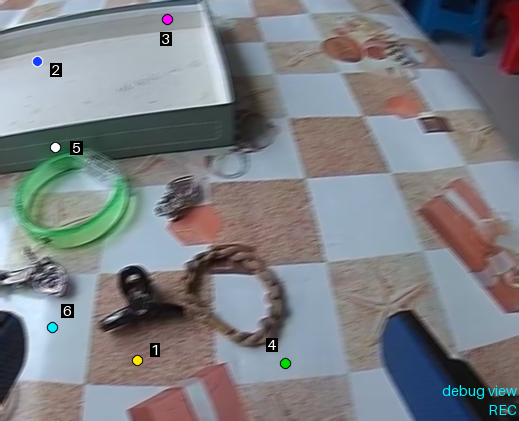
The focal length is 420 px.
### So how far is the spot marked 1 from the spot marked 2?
roughly 34.4 cm

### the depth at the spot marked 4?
roughly 19.5 cm

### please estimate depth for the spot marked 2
roughly 37.8 cm

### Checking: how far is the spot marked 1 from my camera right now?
roughly 19.1 cm

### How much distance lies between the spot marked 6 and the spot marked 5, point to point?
roughly 12.8 cm

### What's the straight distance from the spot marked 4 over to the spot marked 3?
roughly 36.7 cm

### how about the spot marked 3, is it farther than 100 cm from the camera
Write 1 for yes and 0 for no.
0

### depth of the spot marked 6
roughly 19.8 cm

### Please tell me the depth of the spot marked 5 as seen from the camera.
roughly 26.2 cm

